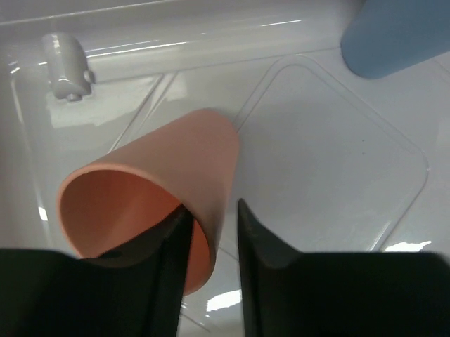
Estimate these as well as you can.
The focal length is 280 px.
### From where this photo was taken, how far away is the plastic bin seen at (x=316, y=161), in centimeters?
About 27.1 centimeters

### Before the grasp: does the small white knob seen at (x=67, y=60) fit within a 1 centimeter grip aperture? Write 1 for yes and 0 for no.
0

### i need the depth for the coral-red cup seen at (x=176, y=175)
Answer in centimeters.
About 11.9 centimeters

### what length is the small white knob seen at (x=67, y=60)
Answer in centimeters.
About 5.6 centimeters

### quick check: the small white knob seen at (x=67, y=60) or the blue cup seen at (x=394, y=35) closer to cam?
The blue cup

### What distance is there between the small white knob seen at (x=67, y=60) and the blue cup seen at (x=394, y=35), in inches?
About 10.2 inches

